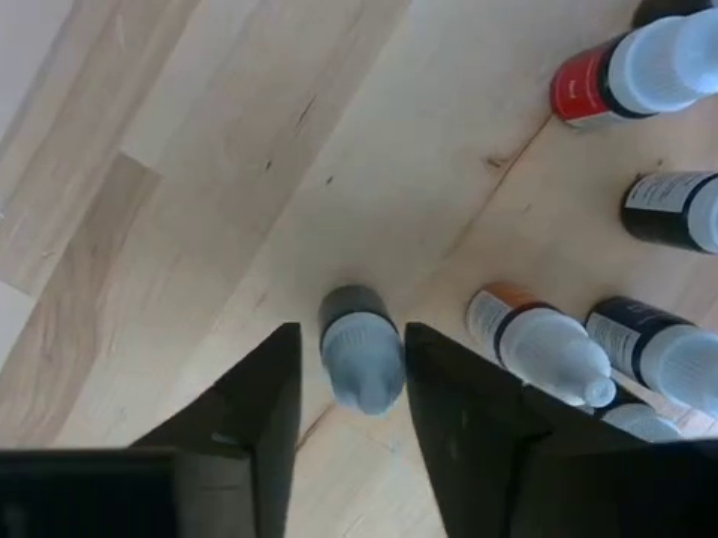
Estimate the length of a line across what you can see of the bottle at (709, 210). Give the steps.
True size ≈ 1.8 cm
Edge pixels: (709, 172), (709, 253)
Size in pixels = 253 − 172 = 81 px
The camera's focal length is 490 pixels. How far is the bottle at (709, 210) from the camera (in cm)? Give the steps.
Distance = focal length × true size / size in pixels = 490 × 1.8 / 81 = 10.9 cm
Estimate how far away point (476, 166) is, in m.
0.127
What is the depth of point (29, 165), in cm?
12.4
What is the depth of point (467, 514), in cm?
7.7
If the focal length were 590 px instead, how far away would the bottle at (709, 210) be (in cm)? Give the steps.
Distance = focal length × true size / size in pixels = 590 × 1.8 / 81 = 13.1 cm
